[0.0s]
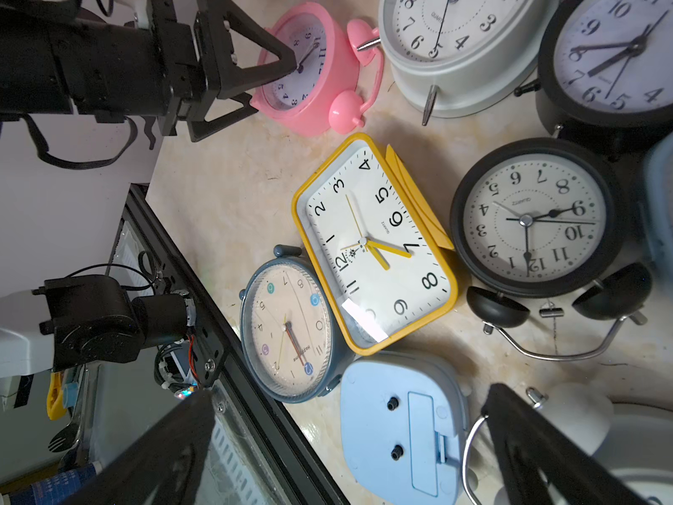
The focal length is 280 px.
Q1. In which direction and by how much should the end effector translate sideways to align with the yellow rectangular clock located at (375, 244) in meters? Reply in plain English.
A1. From here, 0.018m right.

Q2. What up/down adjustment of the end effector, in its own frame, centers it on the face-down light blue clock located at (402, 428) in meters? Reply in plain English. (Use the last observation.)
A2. Just 0.107m down.

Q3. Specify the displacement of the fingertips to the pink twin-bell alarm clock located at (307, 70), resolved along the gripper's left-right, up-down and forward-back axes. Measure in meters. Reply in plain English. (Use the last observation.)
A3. Should be 0.044m left, 0.105m up and 0.248m forward.

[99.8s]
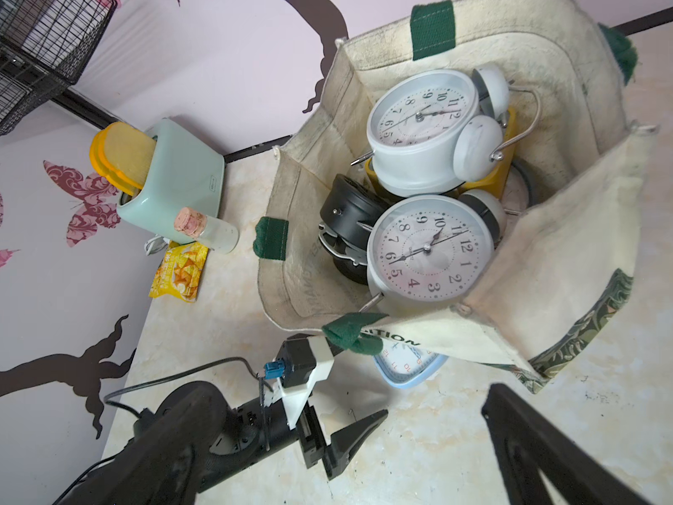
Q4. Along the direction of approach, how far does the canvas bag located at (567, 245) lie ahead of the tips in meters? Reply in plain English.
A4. About 0.090m along the axis.

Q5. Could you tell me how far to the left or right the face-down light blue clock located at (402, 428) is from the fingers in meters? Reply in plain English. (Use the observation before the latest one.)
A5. Just about 0.035m right.

